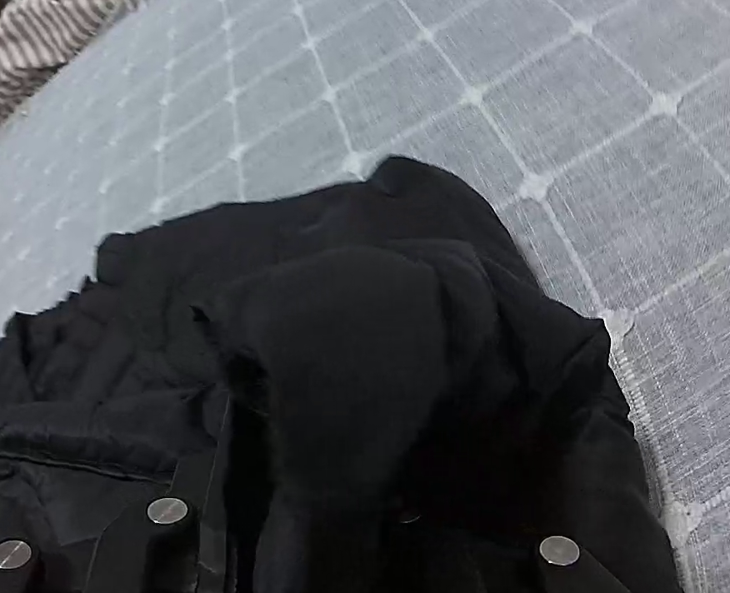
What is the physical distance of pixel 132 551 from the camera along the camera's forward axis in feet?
0.223

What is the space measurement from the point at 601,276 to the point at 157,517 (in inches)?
6.36

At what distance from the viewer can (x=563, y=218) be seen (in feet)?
0.628

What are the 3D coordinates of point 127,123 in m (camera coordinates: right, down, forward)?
(-0.215, -0.160, 0.418)

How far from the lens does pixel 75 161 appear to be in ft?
1.468

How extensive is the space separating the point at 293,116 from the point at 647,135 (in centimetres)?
20.5

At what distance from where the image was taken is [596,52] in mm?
214

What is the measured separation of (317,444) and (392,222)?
4.85 inches

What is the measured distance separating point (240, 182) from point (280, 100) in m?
0.068

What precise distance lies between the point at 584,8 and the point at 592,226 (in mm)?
138

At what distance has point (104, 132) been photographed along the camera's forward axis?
0.439 meters

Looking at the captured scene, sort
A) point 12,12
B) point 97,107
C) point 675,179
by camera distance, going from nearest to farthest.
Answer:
point 675,179 < point 97,107 < point 12,12

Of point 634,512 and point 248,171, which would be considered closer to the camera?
point 634,512

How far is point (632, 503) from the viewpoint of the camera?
4.23 inches

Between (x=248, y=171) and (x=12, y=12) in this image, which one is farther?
(x=12, y=12)

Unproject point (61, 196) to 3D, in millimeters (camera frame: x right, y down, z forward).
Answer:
(-291, -97, 429)

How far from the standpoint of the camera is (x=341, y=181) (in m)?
0.257

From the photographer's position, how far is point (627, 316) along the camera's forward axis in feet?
0.534

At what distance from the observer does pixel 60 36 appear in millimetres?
632

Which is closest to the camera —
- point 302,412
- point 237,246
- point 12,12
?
point 302,412

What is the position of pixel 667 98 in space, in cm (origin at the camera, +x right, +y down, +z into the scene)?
(13.6, -8.3, 18.5)

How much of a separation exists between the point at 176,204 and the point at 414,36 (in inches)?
7.30

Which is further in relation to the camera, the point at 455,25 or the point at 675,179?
the point at 455,25
